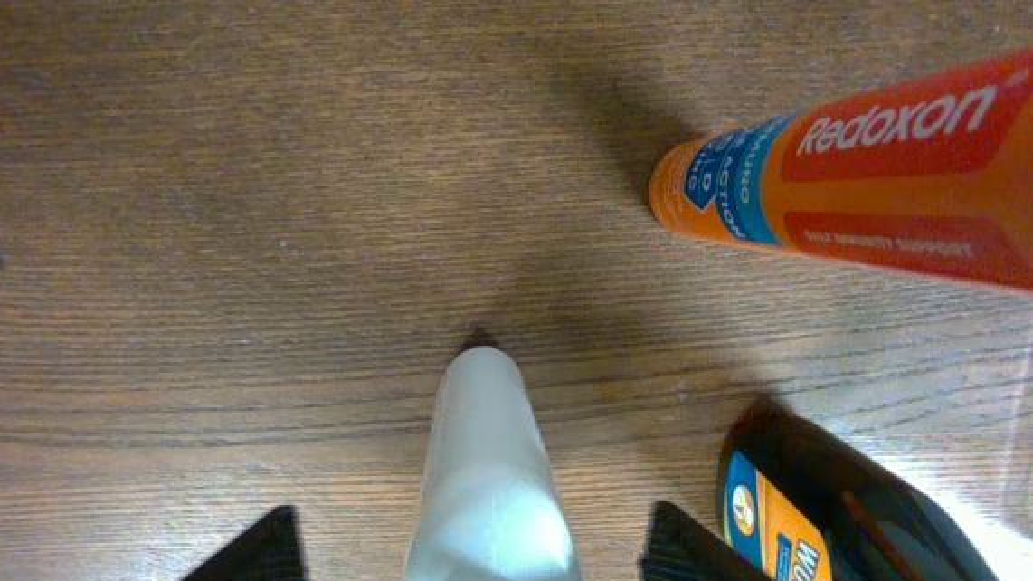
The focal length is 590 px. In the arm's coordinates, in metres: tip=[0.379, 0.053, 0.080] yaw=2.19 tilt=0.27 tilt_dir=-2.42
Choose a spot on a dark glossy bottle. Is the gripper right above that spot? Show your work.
Dark glossy bottle: at (833, 525)
Where the gripper would land: (485, 382)
Offset right in the picture ≈ 0.080 m
Offset up in the picture ≈ -0.017 m
Picture right, in the arm's axes = (cos(yaw), sin(yaw)) = (cos(2.19), sin(2.19)) = (-0.580, 0.814)
Picture up, in the arm's axes = (-sin(yaw), cos(yaw)) = (-0.814, -0.580)
Move = offset right * picture right + offset up * picture up = 0.080 * (-0.580, 0.814) + (-0.017) * (-0.814, -0.580) = (-0.033, 0.075) m
New position = tip + move = (0.379, 0.053) + (-0.033, 0.075) = (0.346, 0.128) m
Length of the move = sqrt((-0.033)^2 + 0.075^2) = 0.082 m
Lined up (within 0.02 m)? 0.082 >= 0.02, so no
